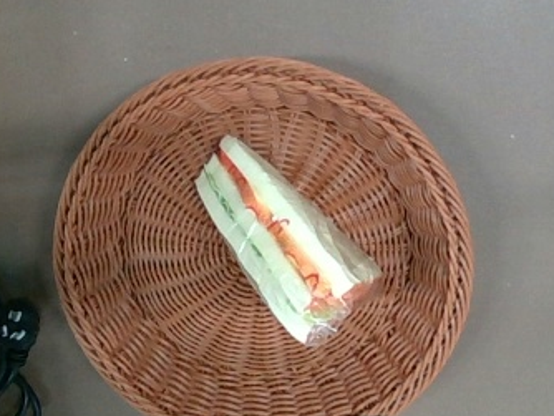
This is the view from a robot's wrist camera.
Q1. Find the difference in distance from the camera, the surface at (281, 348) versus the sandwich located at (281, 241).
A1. ~73mm

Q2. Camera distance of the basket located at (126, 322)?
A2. ~486mm

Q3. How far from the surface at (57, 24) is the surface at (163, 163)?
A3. ~132mm

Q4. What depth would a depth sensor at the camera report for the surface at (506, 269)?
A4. ~491mm

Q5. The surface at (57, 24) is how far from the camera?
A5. ~472mm

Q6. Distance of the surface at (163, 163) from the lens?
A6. ~473mm

